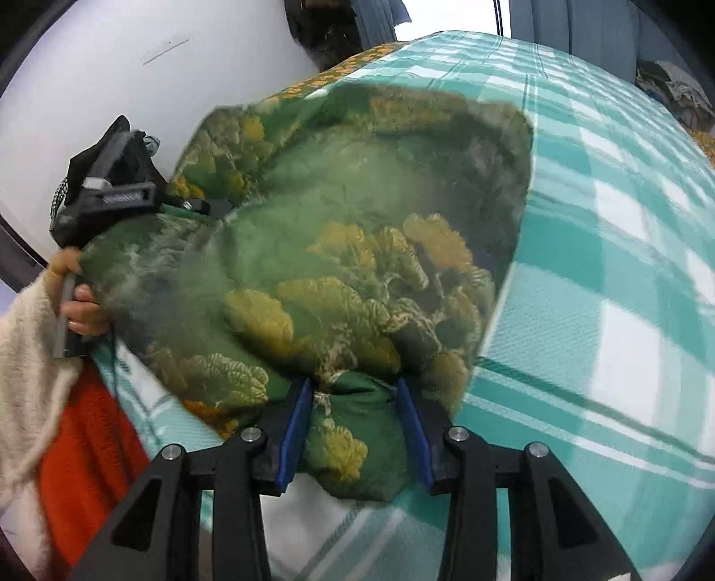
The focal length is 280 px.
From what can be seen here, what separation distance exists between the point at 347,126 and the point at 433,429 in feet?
0.561

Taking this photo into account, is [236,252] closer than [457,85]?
Yes

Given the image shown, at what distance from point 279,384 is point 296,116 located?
0.592ft

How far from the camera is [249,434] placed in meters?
0.070

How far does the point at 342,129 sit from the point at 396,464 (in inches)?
7.18

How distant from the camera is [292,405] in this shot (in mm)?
86

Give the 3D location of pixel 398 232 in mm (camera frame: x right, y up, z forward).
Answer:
(20, 33, 114)

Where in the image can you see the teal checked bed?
[616,276]

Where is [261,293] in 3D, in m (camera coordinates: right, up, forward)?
(-0.035, 0.006, 0.105)

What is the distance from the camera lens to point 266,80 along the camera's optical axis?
148.4cm

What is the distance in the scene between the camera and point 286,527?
0.379 feet

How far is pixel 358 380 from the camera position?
0.103 metres

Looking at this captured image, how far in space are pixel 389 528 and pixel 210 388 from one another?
0.111m

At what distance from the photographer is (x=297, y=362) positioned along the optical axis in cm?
10.1

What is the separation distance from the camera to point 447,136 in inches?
5.31

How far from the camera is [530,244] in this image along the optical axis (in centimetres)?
16.6

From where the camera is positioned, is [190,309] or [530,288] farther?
[530,288]
